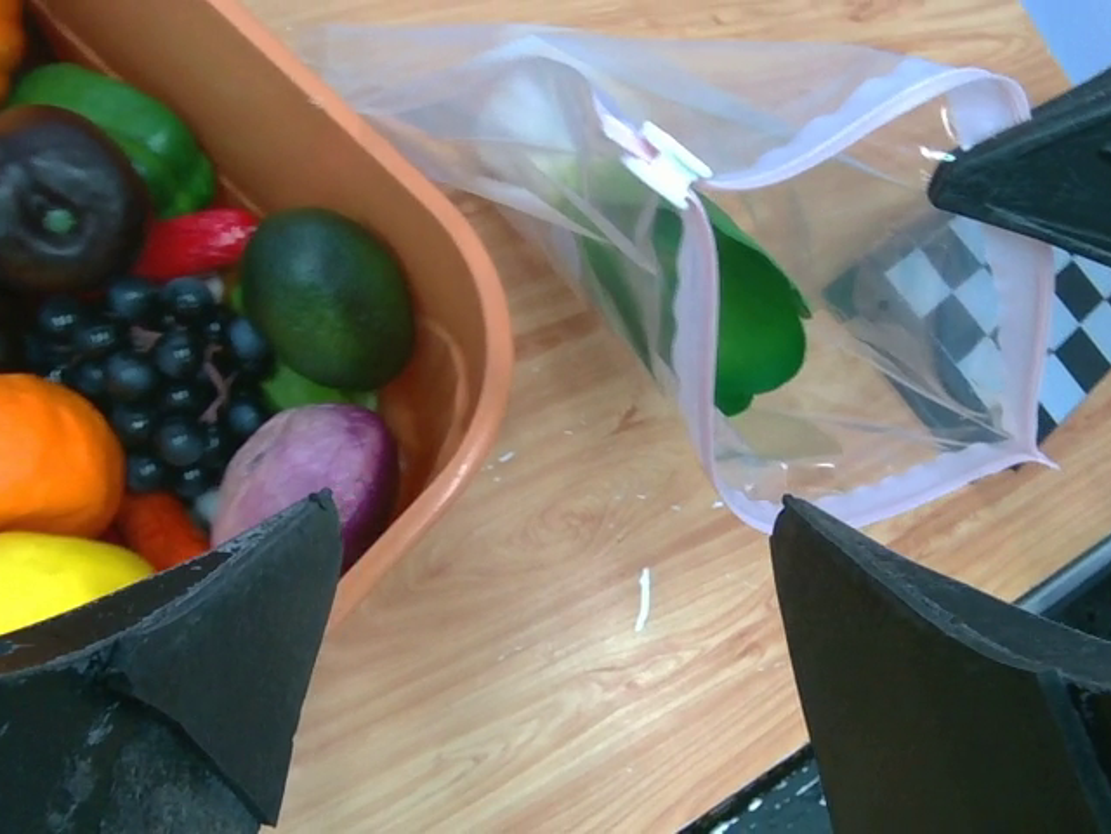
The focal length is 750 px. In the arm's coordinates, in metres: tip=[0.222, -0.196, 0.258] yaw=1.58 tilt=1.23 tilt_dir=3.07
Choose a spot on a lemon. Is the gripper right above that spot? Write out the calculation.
Lemon: at (16, 577)
Going straight down, the gripper lands at: (443, 610)
Offset right in the picture ≈ -0.135 m
Offset up in the picture ≈ -0.006 m, ignoring height (the point only appears above the landing spot because of the viewpoint)
Picture right, in the arm's axes = (cos(yaw), sin(yaw)) = (cos(1.58), sin(1.58)) = (-0.009, 1.000)
Picture up, in the arm's axes = (-sin(yaw), cos(yaw)) = (-1.000, -0.009)
Move = offset right * picture right + offset up * picture up = -0.135 * (-0.009, 1.000) + (-0.006) * (-1.000, -0.009) = (0.007, -0.135) m
Goal = tip + move = (0.222, -0.196) + (0.007, -0.135) = (0.229, -0.331) m
Distance to move = sqrt(0.007^2 + (-0.135)^2) = 0.135 m
Lined up (within 0.02 m)? 0.135 >= 0.02, so no
